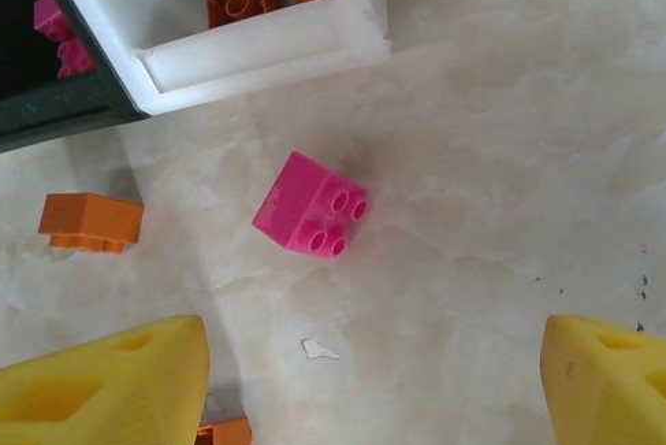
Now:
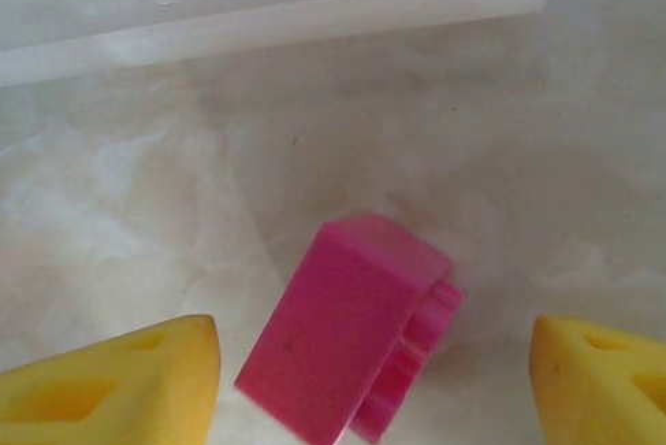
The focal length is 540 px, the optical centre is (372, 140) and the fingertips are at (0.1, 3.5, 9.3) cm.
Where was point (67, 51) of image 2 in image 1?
[196, 90]
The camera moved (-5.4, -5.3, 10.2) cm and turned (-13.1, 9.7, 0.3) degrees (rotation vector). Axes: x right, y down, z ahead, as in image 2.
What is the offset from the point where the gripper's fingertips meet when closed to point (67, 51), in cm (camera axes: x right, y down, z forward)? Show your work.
Match in image 1: (196, 90)
Lens distortion: small
Without the rotation = (196, 90) rotated by (13.1, -9.7, -0.3) degrees = (74, -48)
Disparity in y = -48 - 51 = -99 px
Pixels from centre = -48 - 140 = -188 px
Depth = (focal length * move down - pixels from centre * move ahead) / disparity = (540 * (-5.3) - (-188) * 10.2) / (-99) = (-2862 - (-1917.6)) / (-99) = -944.4 / (-99) = 9.5 cm
Right of the camera = (x - centre x) * depth / focal length = (67 - 372) * 9.5 / 540 = -5.4 cm
Down from the camera = (y - centre y) * depth / focal length = (51 - 140) * 9.5 / 540 = -1.6 cm
From the fingertips = (right, down, depth) - fingertips = (-5.4, -1.6, 9.5) - (0.1, 3.5, 9.3) = (-5.5, -5.1, 0.2) cm
Between the fingers? no
